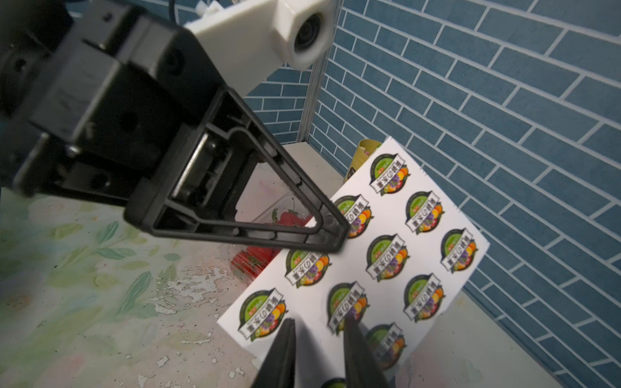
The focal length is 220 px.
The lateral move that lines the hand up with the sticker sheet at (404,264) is 4.4cm right.
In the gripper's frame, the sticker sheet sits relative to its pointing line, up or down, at 1.3cm up.
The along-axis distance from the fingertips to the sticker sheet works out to 2.1cm.
